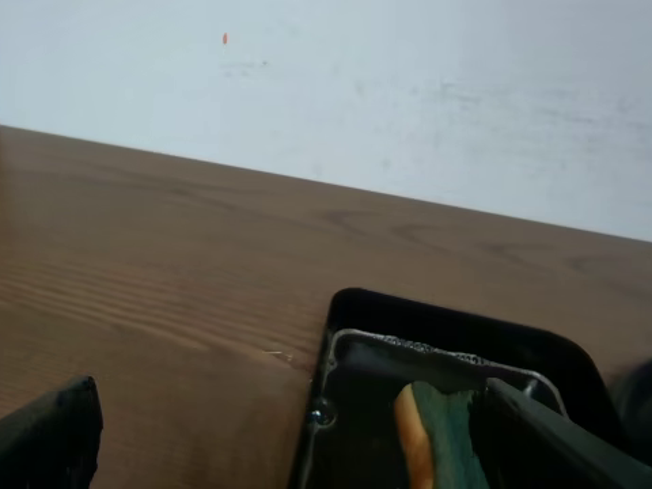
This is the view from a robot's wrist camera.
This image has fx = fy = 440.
Please report the left/right offset of the small rectangular tray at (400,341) from the gripper. (in millimeters) No need to be exact.
88 right
How far ahead along the tool axis is the small rectangular tray from the TCP, in millimeters? No need to be exact. Digits only.
205
